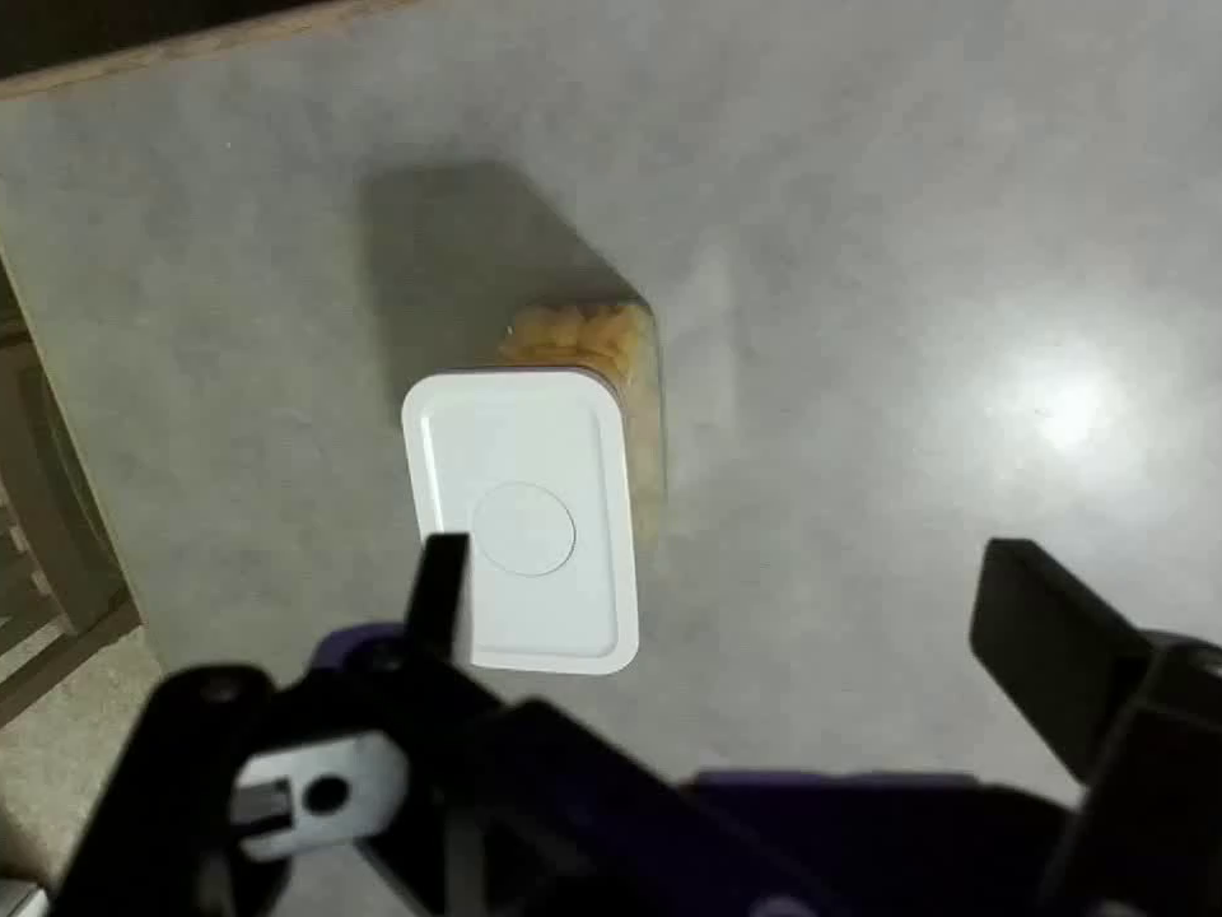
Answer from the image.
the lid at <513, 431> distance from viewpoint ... 43.0 centimetres
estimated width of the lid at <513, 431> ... 10.4 centimetres
